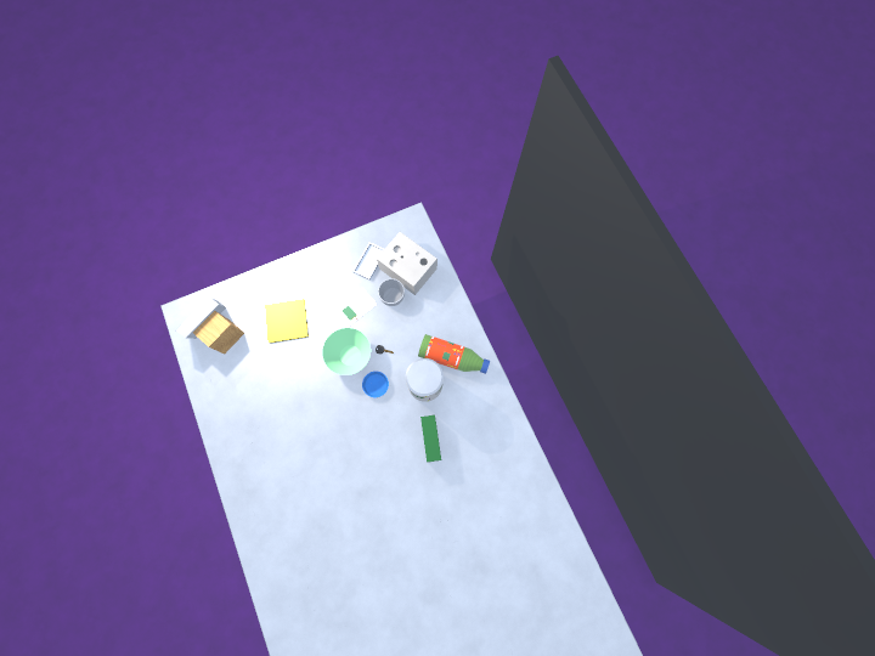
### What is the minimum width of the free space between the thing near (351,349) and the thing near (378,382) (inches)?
0.8

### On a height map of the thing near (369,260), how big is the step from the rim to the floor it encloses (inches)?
0.3

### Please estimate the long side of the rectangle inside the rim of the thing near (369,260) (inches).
2.9

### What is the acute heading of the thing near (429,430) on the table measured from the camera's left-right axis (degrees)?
82

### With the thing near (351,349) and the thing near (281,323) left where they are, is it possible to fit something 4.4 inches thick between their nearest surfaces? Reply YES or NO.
NO

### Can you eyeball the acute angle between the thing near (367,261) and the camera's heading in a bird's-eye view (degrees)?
25

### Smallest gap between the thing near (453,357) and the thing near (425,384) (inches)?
0.4

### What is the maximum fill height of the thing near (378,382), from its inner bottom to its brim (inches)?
0.4

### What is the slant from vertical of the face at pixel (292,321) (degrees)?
90

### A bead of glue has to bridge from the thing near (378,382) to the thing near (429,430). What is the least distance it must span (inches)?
3.6

